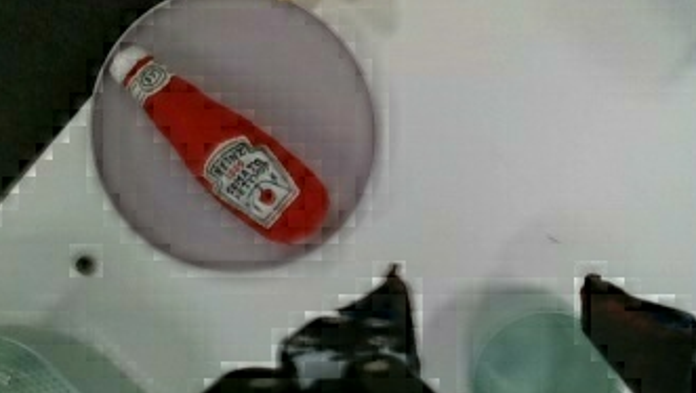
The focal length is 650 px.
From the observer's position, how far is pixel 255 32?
54.0cm

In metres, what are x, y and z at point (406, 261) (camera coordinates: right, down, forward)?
(0.051, 0.056, 0.559)

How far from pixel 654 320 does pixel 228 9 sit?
0.47 m

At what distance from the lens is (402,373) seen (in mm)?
109

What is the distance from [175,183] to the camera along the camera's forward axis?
21.44 inches

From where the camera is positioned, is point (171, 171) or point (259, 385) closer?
point (259, 385)

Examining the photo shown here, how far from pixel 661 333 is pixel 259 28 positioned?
18.03 inches

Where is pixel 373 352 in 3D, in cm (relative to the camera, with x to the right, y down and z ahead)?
(0.4, 2.7, 11.3)

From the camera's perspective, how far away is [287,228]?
1.701 ft

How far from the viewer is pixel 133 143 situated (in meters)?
0.54

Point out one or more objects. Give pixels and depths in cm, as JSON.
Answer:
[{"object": "green cup", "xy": [541, 377], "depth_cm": 55.9}]

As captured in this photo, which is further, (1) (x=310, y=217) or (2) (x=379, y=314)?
(1) (x=310, y=217)

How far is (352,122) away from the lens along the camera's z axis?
0.55 meters

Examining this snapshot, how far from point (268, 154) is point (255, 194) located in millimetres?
33

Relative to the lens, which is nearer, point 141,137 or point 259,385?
point 259,385

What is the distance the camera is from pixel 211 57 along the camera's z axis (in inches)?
21.22

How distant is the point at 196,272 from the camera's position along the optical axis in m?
0.56

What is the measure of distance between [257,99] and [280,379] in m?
0.45
